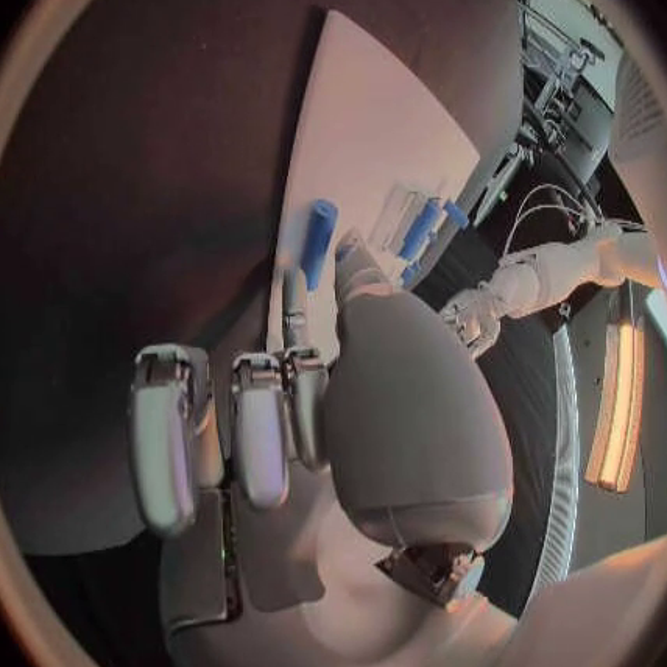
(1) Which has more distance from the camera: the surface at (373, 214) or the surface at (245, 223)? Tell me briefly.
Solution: The surface at (373, 214), I'd say.
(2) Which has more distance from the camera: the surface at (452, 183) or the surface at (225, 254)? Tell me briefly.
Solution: The surface at (452, 183), I'd say.
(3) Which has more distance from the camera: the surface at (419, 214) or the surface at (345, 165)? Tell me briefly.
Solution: The surface at (419, 214), I'd say.
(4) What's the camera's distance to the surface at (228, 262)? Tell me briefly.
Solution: 100 mm, roughly.
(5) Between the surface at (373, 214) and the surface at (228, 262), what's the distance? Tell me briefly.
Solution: Around 122 mm, point to point.
